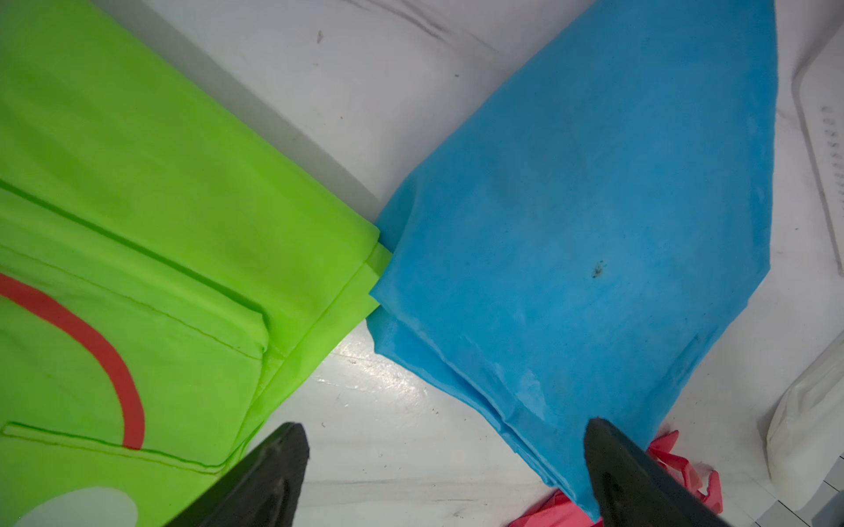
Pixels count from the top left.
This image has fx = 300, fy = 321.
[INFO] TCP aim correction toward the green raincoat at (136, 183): left: 0.09m / up: 0.07m
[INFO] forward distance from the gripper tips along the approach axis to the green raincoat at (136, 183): 0.03m
